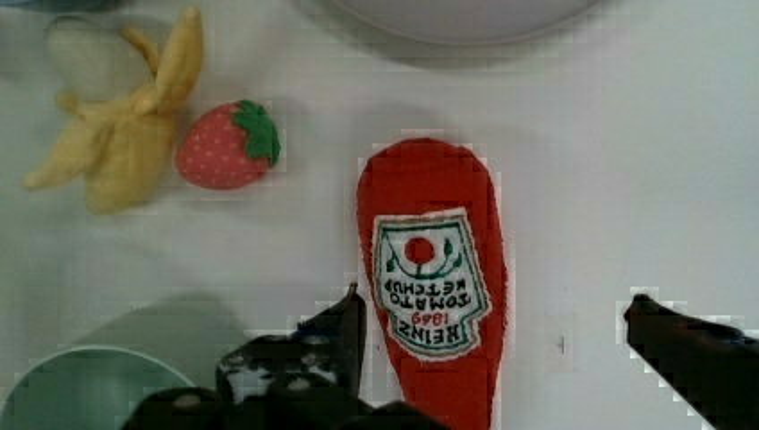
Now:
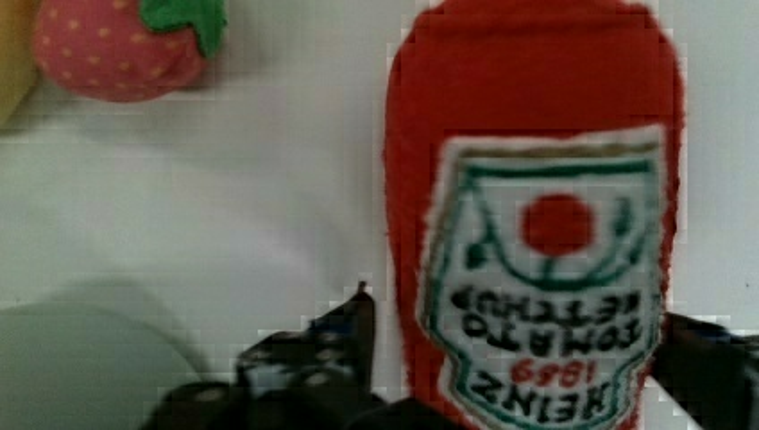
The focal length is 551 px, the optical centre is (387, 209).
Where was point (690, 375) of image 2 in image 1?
on the gripper
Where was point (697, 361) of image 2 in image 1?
on the gripper
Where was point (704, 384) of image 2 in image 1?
on the gripper
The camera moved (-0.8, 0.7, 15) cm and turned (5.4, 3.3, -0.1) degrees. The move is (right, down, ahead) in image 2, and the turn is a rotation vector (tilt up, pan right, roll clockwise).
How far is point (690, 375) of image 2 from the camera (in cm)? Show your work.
In image 1: it moves with the camera, so can't triangulate
Estimated depth ≈ 13.5 cm
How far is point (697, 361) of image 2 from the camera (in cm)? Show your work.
In image 1: it moves with the camera, so can't triangulate
Estimated depth ≈ 13.1 cm
